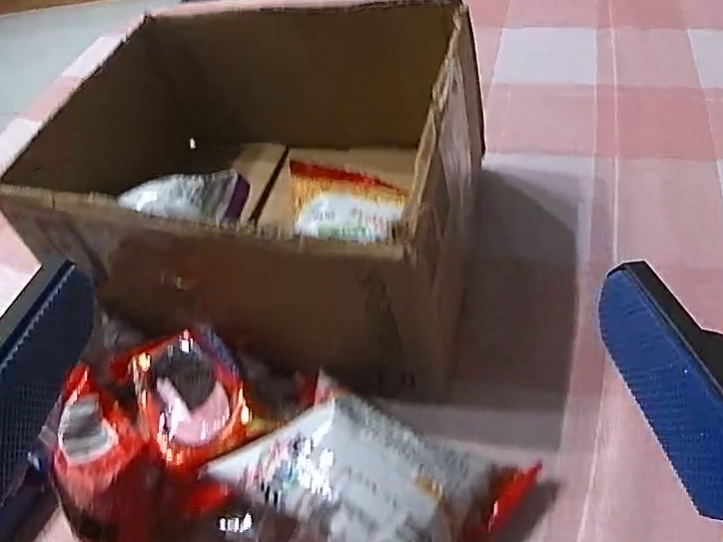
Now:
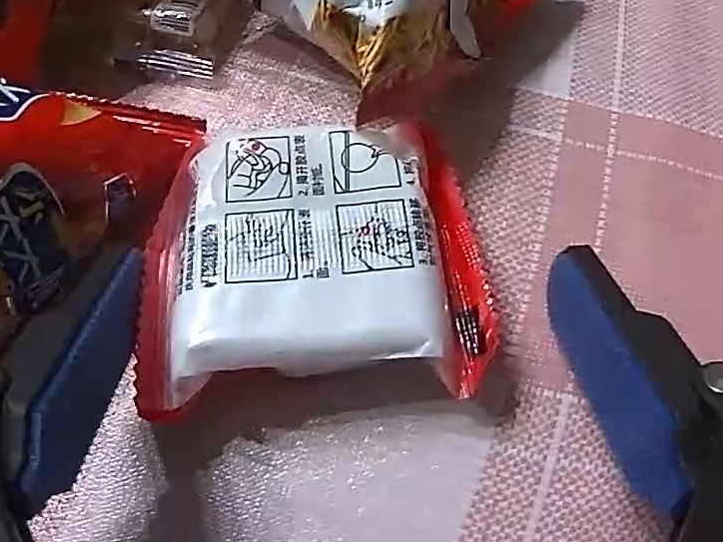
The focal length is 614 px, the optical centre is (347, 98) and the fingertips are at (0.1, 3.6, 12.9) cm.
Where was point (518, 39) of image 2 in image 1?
[498, 535]
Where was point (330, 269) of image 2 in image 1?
out of view
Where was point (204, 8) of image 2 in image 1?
[262, 524]
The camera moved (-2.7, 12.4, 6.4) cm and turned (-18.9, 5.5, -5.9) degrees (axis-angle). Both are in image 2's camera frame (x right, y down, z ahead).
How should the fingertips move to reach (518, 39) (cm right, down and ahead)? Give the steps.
Same point in image 1: (498, 535)
Lens distortion: too large to triangulate
Estimated depth ≈ 18.8 cm
Right of the camera ≈ 5.4 cm
Down from the camera ≈ -1.9 cm
Offset = (right, down, depth) − fingertips = (5.4, -1.9, 18.8) − (0.1, 3.6, 12.9) = (5.3, -5.5, 5.9) cm
Between the fingers? no
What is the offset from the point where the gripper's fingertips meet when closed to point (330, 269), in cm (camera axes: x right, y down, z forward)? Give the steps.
Same point in image 1: out of view, so can't triangulate
Estimated depth ≈ 11.7 cm
Right of the camera = (x − centre x) × depth ÷ focal length = (330 − 347) × 11.7 ÷ 614 = -0.3 cm
Down from the camera = (y − centre y) × depth ÷ focal length = (269 − 98) × 11.7 ÷ 614 = 3.3 cm
Offset = (right, down, depth) − fingertips = (-0.3, 3.3, 11.7) − (0.1, 3.6, 12.9) = (-0.4, -0.3, -1.2) cm
Between the fingers? yes
